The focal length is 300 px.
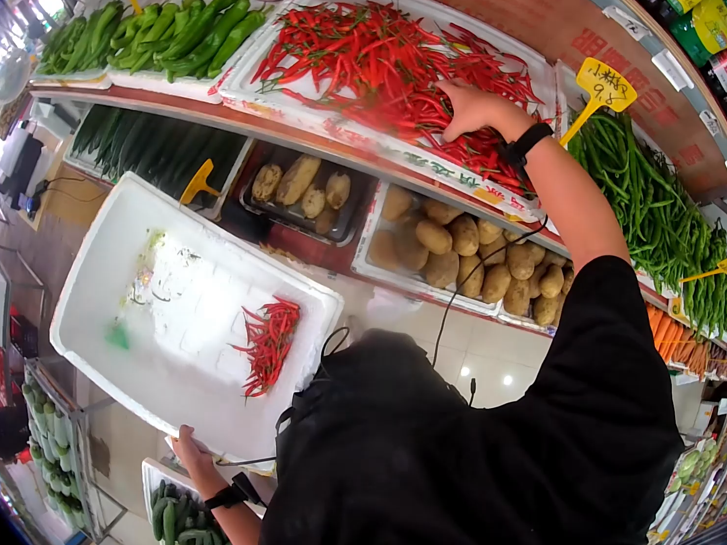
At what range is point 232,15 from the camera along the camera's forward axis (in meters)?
0.35

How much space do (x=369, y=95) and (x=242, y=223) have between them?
510 millimetres

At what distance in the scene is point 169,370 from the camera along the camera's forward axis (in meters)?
0.67

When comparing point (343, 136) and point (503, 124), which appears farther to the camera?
point (343, 136)

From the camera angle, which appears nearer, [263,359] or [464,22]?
[464,22]

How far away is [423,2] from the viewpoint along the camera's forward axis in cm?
45.8

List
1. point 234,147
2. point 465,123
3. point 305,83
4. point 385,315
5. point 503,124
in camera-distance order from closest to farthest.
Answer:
1. point 503,124
2. point 465,123
3. point 305,83
4. point 234,147
5. point 385,315

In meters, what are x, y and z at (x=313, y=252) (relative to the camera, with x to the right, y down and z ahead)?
(-0.137, -0.054, 0.810)

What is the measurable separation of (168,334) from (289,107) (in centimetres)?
70.0

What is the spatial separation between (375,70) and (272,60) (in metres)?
0.19

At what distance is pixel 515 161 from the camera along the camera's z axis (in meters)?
0.35

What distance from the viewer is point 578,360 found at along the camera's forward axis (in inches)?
8.73

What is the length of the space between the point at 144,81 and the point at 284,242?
0.57m

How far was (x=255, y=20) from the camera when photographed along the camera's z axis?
375 mm

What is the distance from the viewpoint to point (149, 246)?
2.365ft

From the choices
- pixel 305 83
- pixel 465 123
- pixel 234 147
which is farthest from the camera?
pixel 234 147

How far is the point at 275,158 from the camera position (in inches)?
30.69

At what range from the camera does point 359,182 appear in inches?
31.55

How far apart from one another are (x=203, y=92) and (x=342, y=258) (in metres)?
0.53

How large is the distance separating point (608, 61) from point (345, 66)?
0.63 m

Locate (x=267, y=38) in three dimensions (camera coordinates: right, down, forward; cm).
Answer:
(-18.6, -42.0, 40.2)

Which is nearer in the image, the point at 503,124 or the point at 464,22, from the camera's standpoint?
the point at 503,124

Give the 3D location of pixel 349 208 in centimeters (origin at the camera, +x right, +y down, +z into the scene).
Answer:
(-3.9, -17.7, 81.9)
